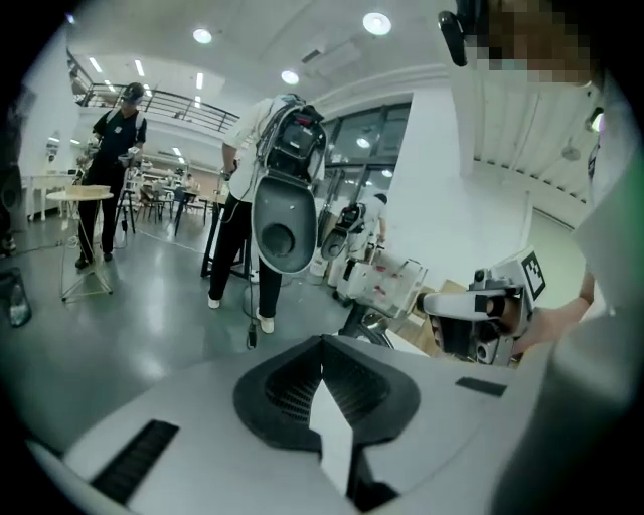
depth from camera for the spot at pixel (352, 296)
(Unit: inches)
67.2 in
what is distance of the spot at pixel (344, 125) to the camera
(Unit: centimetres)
390.2 cm
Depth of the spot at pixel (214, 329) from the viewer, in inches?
32.7 in
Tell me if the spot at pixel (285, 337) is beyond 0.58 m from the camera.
yes
